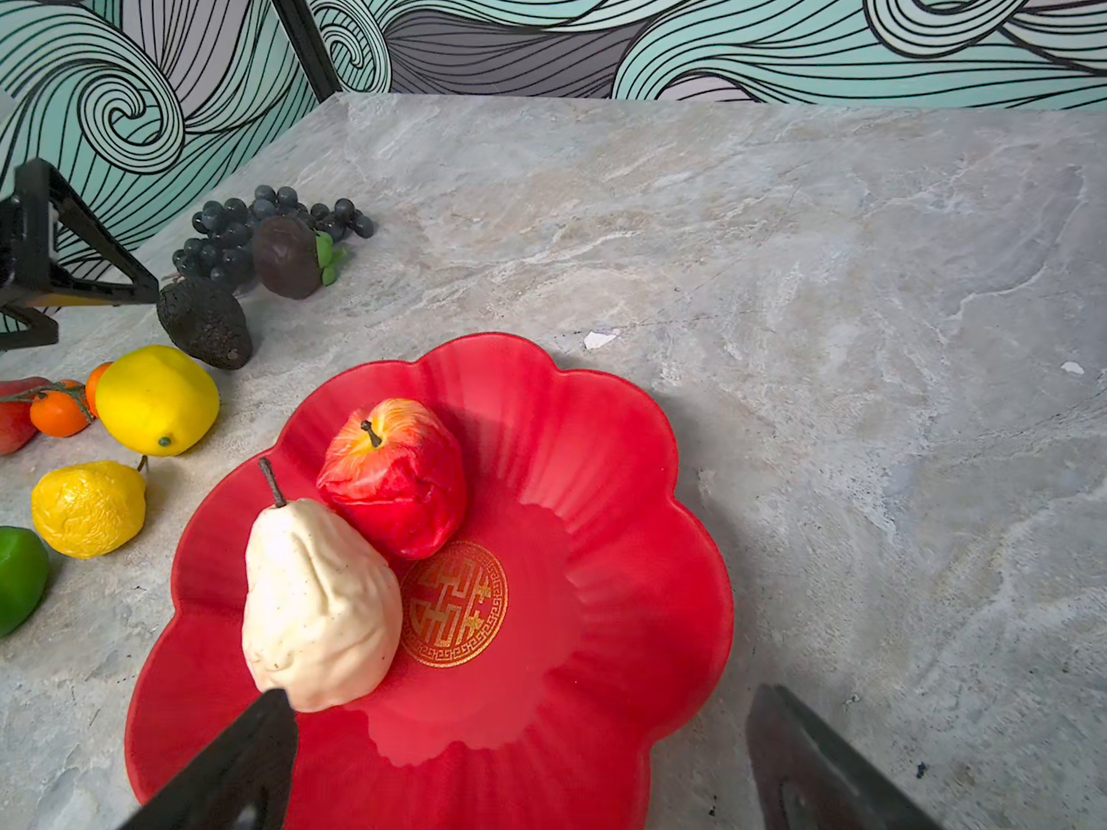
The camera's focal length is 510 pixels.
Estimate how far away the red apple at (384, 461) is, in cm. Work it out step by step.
Physical size ≈ 7.4 cm
Edge pixels: (344, 425), (458, 528)
Apparent size = sqrt((458 - 344)^2 + (528 - 425)^2) = 154 px
Distance from the camera = focal length * physical size / apparent size = 510 * 7.4 / 154 = 24.5 cm
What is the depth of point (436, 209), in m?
0.490
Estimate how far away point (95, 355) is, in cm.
47.0
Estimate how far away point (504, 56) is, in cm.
59.9
